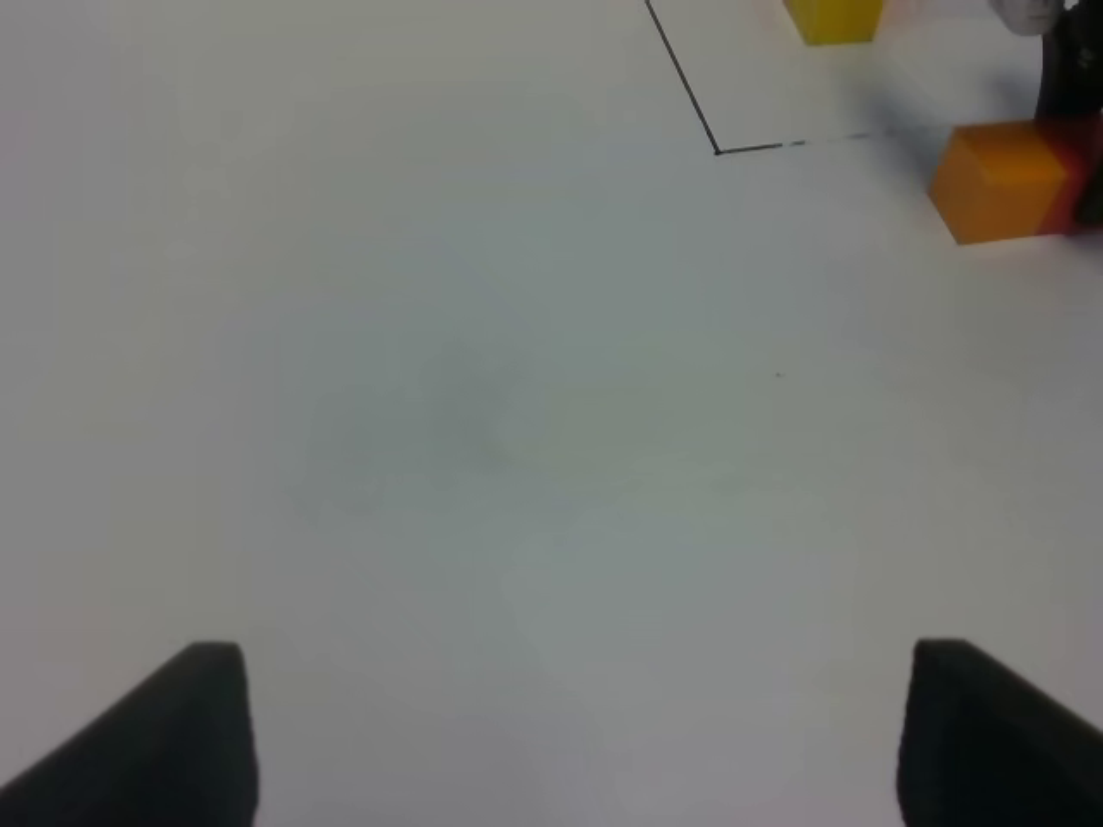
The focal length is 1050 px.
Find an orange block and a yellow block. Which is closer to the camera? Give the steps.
Orange block: pixel (1002, 180), depth ~ 46.2 cm
Yellow block: pixel (829, 26), depth ~ 57.5 cm
Depths: 46.2 < 57.5
Closer to the camera: orange block
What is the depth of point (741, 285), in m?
0.476
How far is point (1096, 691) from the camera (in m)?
0.364
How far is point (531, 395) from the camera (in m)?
0.439
